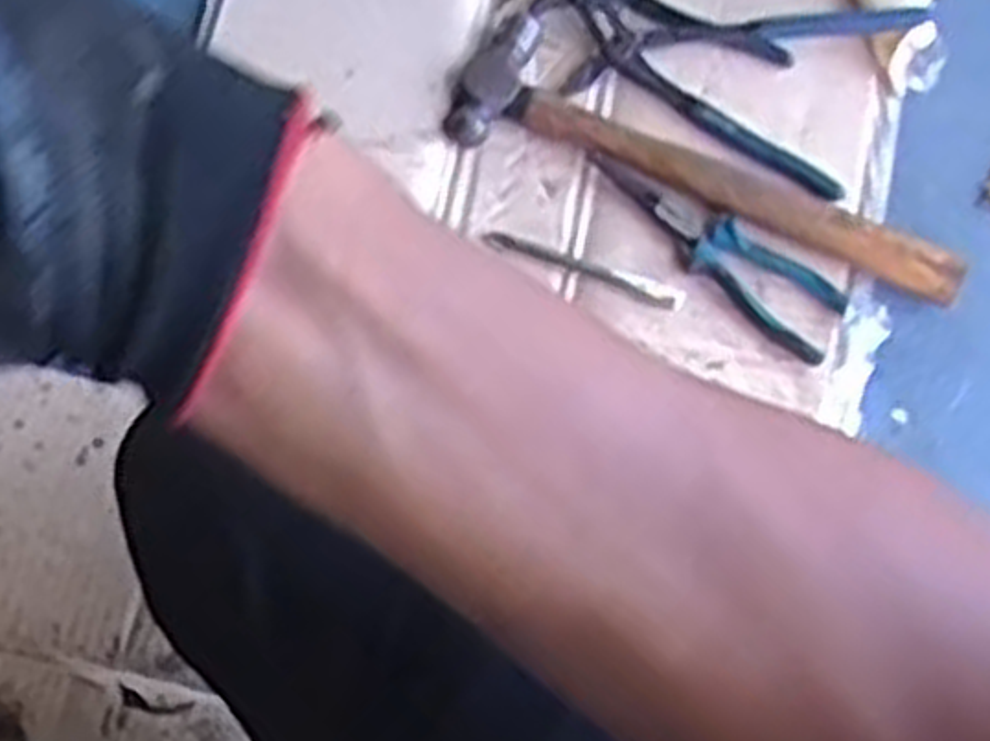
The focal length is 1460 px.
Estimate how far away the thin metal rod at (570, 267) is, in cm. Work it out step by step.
Opposite edges: (484, 231), (678, 304)
Physical size parallel to the image plane ~ 13.4 cm
Size in the image = sqrt((678 - 484)**2 + (304 - 231)**2) = 207 px
Distance from the camera = focal length * physical size / size in the image = 1460 * 13.4 / 207 = 94.5 cm
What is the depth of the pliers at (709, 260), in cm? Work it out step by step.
Opposite edges: (596, 157), (847, 317)
Physical size parallel to the image plane ~ 19.0 cm
Size in the image = sqrt((847 - 596)**2 + (317 - 157)**2) = 298 px
Distance from the camera = focal length * physical size / size in the image = 1460 * 19.0 / 298 = 93.1 cm
